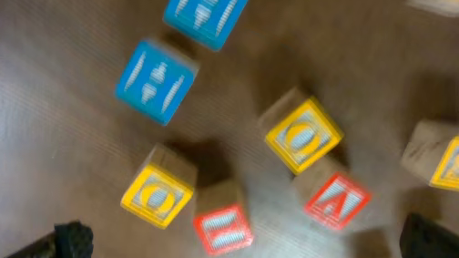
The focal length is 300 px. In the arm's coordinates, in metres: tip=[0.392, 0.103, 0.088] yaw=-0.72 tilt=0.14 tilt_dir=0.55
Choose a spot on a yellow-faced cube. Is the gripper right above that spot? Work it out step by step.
Yellow-faced cube: pixel (302, 132)
Going straight down, the gripper lands at: (229, 136)
Offset right in the picture ≈ 0.038 m
Offset up in the picture ≈ 0.012 m
Picture right, in the arm's axes = (cos(yaw), sin(yaw)) = (cos(-0.72), sin(-0.72)) = (0.752, -0.659)
Picture up, in the arm's axes = (-sin(yaw), cos(yaw)) = (0.659, 0.752)
Move = offset right · picture right + offset up · picture up = 0.038 · (0.752, -0.659) + 0.012 · (0.659, 0.752) = (0.036, -0.016) m
Goal = tip + move = (0.392, 0.103) + (0.036, -0.016) = (0.428, 0.087) m
Distance to move = √(0.036² + (-0.016)²) = 0.039 m
Lined up (within 0.02 m)? 0.039 ≥ 0.02, so no
